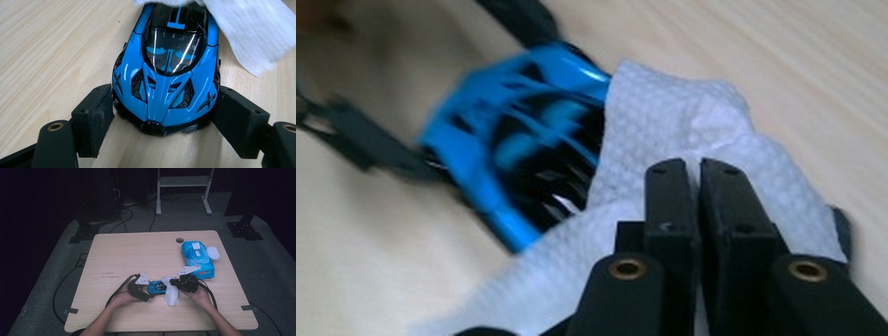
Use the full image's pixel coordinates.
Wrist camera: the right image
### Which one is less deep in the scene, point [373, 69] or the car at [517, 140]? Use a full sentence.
Between point [373, 69] and the car at [517, 140], the lens is nearest to the car at [517, 140].

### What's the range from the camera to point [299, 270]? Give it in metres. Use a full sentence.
Point [299, 270] is at a depth of 0.165 m.

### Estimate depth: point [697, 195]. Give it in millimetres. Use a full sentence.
The camera sees point [697, 195] at a depth of 96 mm.

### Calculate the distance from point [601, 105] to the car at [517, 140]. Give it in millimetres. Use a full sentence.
Taking depth into account, point [601, 105] and the car at [517, 140] are 30 mm apart.

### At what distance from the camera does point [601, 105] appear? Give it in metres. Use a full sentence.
Relative to the camera, point [601, 105] sits at a depth of 0.156 m.

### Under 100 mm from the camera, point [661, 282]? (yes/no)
yes

